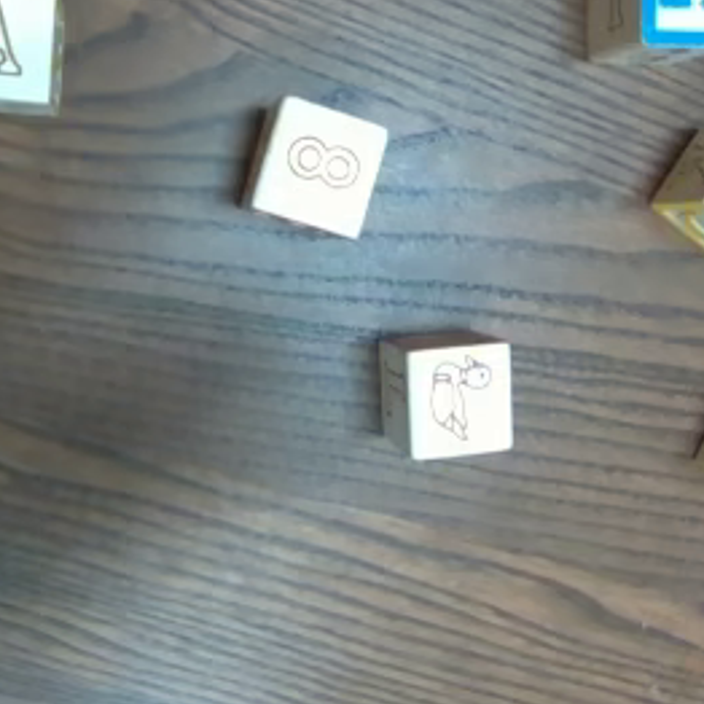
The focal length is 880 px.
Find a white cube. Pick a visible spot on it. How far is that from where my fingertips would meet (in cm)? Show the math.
Where the fingertips would meet: at (292, 623), depth: about 9.5 cm
White cube: at (444, 369), depth: about 23.8 cm
Forward = object depth - fingertip depth = 23.8 - 9.5 = 14.3 cm
Right of the fingertips: about 4.0 cm
Down from the fingertips: about -1.9 cm
Distance = sqrt(forward^2 + right^2 + down^2) = sqrt(14.3^2 + 4.0^2 + (-1.9)^2) = 15.0 cm
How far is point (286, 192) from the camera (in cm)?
22.5
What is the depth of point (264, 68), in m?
0.251
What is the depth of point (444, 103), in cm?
26.2
